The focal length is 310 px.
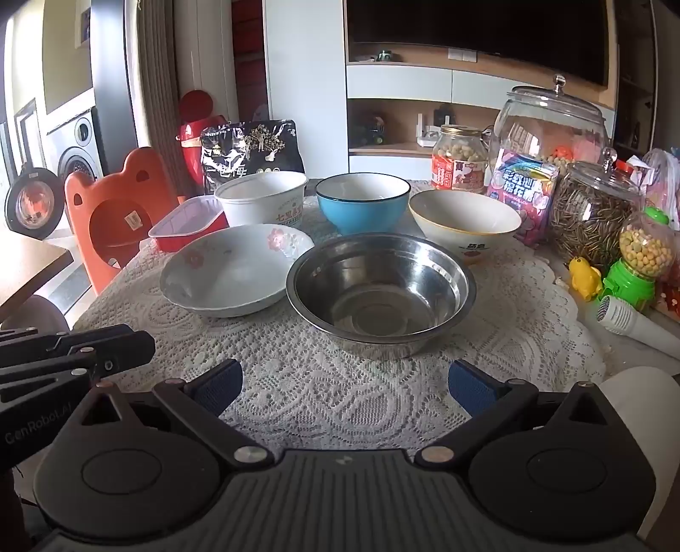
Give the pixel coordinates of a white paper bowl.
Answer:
(263, 197)

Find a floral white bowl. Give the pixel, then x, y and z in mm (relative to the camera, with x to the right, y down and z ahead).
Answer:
(236, 274), at (-140, -16, 394)

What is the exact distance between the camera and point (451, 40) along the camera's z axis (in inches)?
52.54

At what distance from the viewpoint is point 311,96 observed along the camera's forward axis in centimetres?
154.5

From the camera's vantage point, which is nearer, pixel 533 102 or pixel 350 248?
pixel 350 248

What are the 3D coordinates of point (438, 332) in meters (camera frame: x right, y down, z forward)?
(0.070, 0.034, 0.227)

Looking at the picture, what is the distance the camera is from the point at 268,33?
4.355 ft

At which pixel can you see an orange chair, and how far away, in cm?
(114, 216), 67.5 cm

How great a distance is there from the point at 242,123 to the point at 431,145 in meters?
1.538

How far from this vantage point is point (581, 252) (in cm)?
36.0

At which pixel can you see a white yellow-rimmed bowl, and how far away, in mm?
[465,223], 444 mm

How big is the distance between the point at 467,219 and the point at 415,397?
0.994 feet

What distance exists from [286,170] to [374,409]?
509mm

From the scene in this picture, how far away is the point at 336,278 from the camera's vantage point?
34.4 centimetres

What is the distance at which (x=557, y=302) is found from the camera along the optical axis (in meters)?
0.319

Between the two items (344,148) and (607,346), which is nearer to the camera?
(607,346)

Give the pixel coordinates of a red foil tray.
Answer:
(189, 227)

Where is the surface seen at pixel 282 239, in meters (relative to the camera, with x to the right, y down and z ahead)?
(-0.082, -0.062, 0.415)

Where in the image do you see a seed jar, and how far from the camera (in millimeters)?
(593, 216), 329 millimeters

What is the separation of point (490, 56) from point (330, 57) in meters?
0.964

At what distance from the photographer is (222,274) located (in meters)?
0.393

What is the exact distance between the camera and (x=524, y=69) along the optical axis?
1370mm

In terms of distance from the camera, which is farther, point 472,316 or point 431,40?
point 431,40
